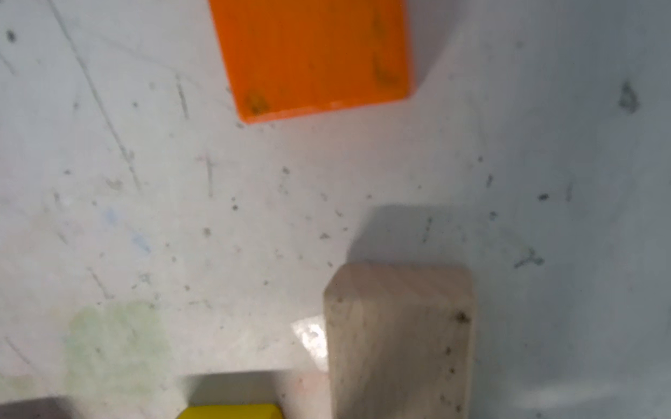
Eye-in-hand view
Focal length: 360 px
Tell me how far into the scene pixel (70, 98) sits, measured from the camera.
about 8.9 centimetres
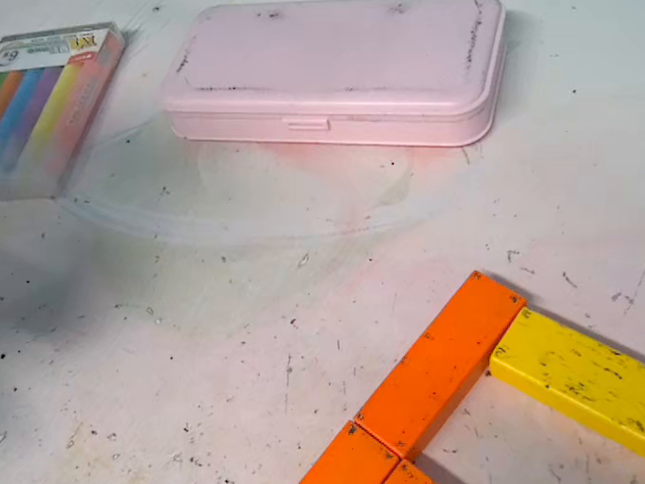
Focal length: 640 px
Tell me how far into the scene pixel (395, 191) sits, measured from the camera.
about 36.8 centimetres
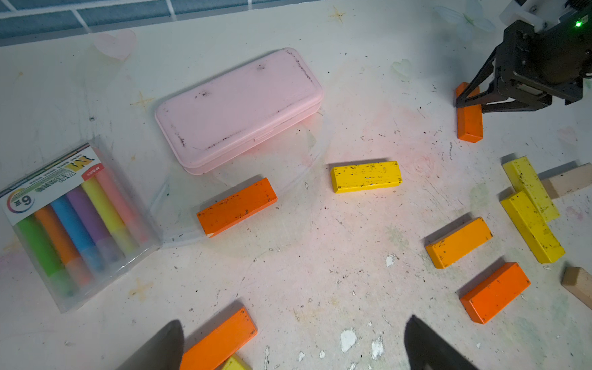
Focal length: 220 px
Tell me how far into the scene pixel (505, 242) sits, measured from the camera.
about 30.5 centimetres
